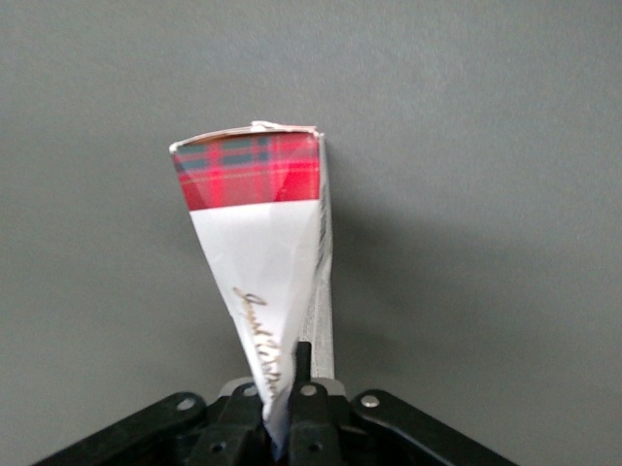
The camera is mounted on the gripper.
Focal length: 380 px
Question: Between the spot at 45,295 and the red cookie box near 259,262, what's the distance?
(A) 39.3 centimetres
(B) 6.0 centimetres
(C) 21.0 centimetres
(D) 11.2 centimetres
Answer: (C) 21.0 centimetres

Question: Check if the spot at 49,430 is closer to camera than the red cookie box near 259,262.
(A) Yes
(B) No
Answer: (B) No

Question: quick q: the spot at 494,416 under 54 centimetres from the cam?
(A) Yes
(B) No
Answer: (A) Yes

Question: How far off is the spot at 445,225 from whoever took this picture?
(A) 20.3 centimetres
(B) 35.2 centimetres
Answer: (A) 20.3 centimetres

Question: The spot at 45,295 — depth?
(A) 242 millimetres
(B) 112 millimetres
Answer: (A) 242 millimetres

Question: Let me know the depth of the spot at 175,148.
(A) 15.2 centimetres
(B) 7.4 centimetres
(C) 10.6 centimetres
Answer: (C) 10.6 centimetres

